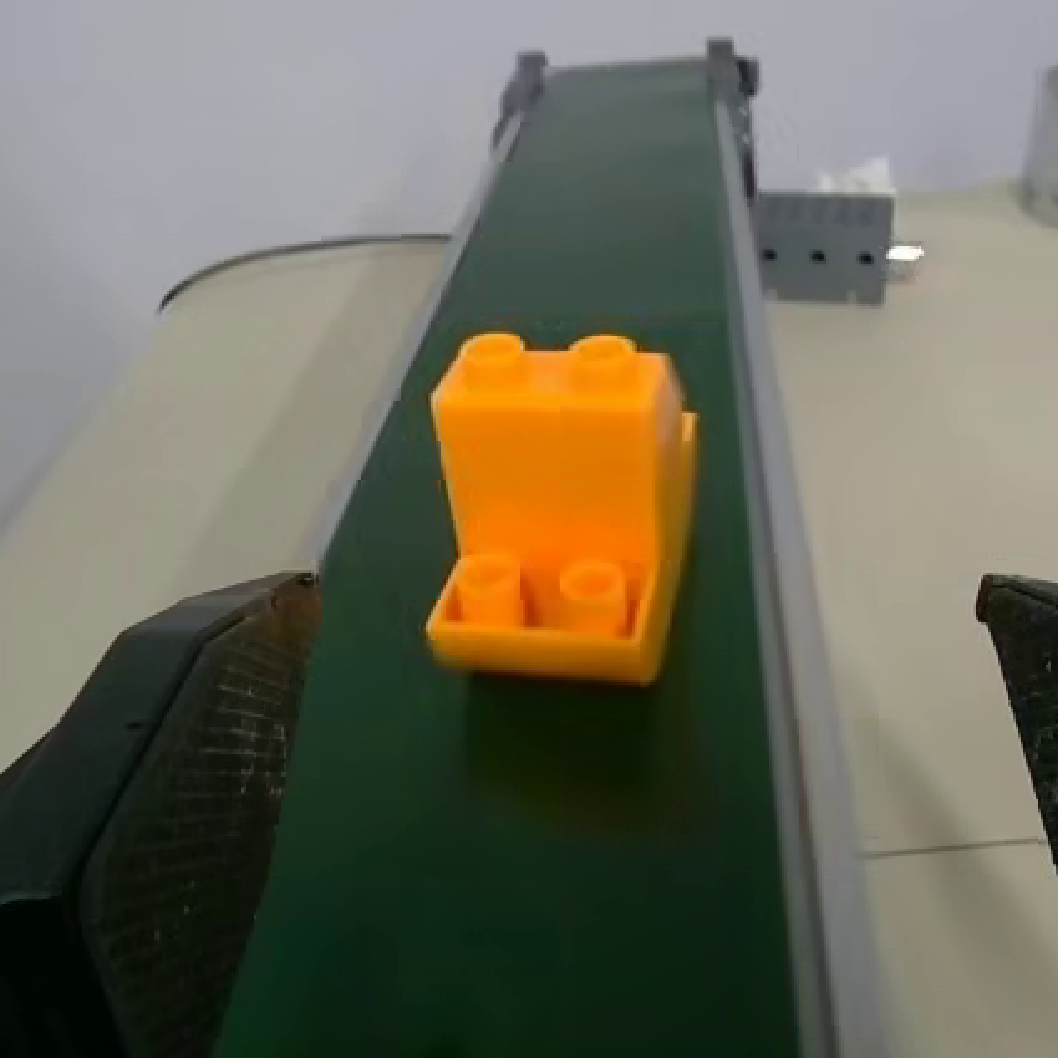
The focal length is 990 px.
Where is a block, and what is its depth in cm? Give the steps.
Location: (561, 514)
Edge pixels: (558, 679), (565, 350)
Apparent size = √((565 - 558)² + (679 - 350)²) = 329 px
True size ≈ 4.6 cm
Distance from the camera = focal length · true size / apparent size = 990 · 4.6 / 329 = 13.8 cm
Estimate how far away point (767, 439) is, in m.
0.192
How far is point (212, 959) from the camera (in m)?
0.071
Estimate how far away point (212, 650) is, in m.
0.076
